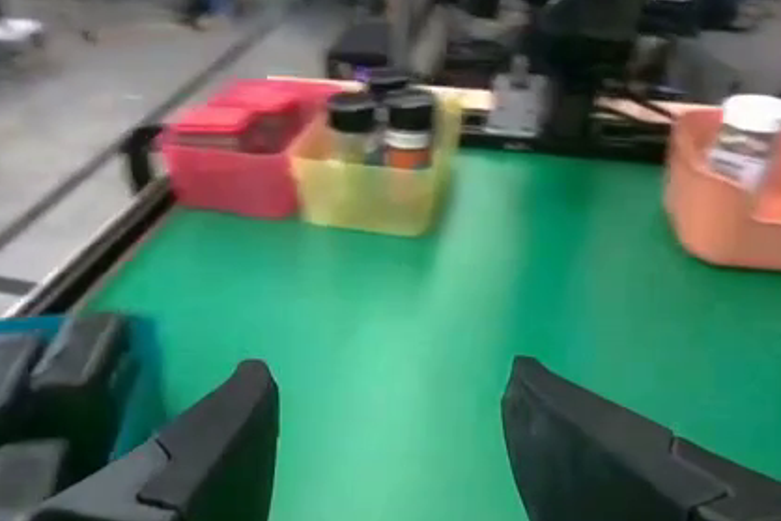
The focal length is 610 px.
What gripper opening do I need for the white-capped jar at (757, 114)?
4.0 cm
The white-capped jar at (757, 114) — depth?
44.0 cm
